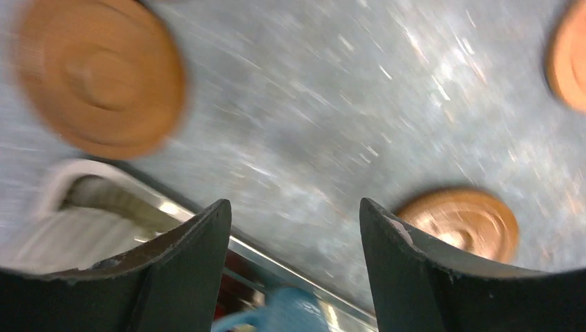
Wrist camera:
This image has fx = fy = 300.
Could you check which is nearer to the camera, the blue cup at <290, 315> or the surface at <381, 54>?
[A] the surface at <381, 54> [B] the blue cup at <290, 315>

[A] the surface at <381, 54>

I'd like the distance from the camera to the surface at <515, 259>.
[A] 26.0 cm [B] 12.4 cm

[A] 26.0 cm

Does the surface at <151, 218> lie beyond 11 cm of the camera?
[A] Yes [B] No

[A] Yes

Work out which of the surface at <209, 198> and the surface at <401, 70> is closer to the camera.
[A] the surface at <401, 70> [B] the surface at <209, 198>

[A] the surface at <401, 70>

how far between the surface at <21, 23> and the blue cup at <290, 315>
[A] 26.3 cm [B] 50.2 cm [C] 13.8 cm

[A] 26.3 cm

